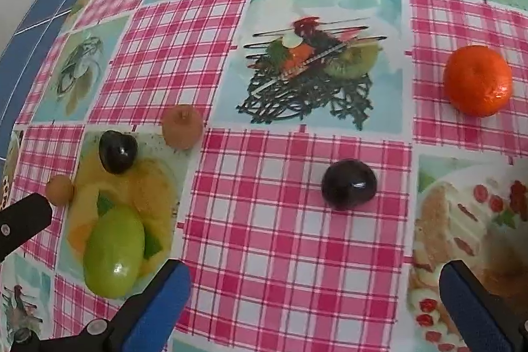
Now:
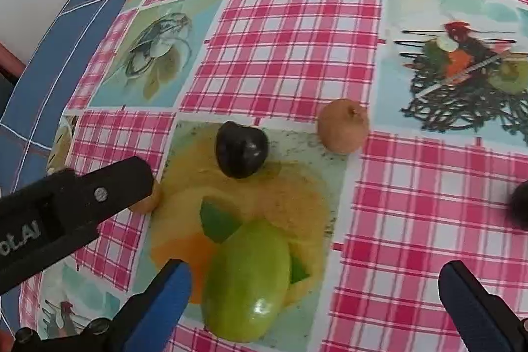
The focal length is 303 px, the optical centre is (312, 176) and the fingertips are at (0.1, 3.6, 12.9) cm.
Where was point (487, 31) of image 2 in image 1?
[337, 22]
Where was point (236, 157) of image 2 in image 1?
[111, 158]
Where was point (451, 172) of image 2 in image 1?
[273, 158]
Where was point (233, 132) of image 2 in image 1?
[109, 139]
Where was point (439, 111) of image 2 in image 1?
[270, 105]
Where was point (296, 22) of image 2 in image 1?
[173, 39]
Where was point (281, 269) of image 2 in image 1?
[133, 240]
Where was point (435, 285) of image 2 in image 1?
[255, 259]
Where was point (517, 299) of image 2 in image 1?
[341, 278]
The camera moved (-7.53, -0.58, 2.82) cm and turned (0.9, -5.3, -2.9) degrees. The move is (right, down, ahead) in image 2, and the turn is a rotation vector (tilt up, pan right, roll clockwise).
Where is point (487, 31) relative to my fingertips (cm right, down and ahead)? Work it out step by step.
In image 1: (337, 22)
Lens distortion: too large to triangulate
Depth ≈ 15.7 cm
Right of the camera ≈ 11.4 cm
Down from the camera ≈ -9.4 cm
Offset = (right, down, depth) − fingertips = (11.4, -9.4, 15.7) − (0.1, 3.6, 12.9) = (11.3, -13.0, 2.8) cm
Would closing now pinch that exact spot? no
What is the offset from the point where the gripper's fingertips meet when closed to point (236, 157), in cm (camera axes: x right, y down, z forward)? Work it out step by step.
In image 1: (111, 158)
Lens distortion: too large to triangulate
Depth ≈ 14.6 cm
Right of the camera ≈ -3.8 cm
Down from the camera ≈ -1.0 cm
Offset = (right, down, depth) − fingertips = (-3.8, -1.0, 14.6) − (0.1, 3.6, 12.9) = (-3.9, -4.6, 1.7) cm
Would closing now pinch that exact spot? no
